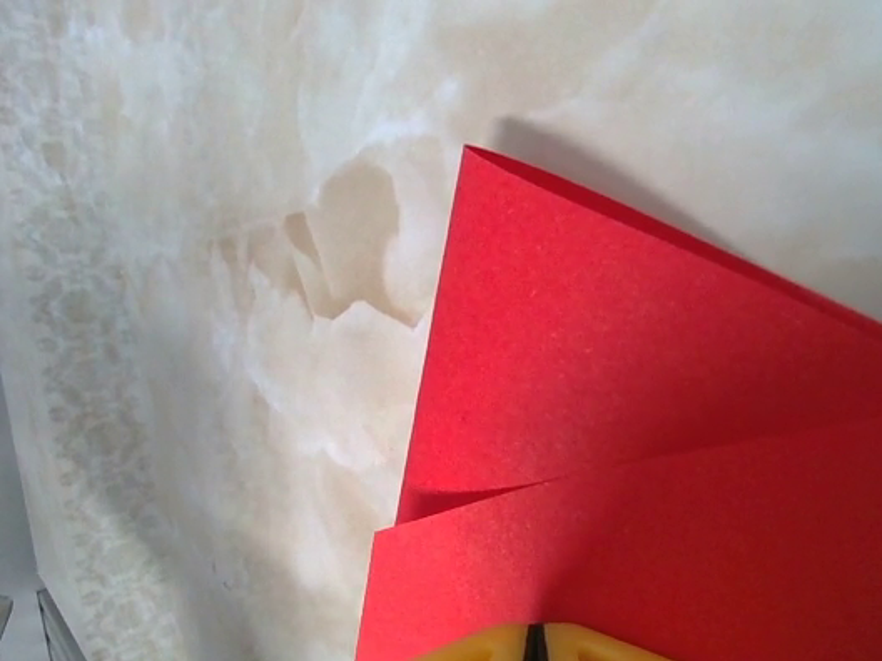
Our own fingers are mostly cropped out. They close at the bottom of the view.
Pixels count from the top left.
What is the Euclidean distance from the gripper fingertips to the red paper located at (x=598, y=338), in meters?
0.047 meters
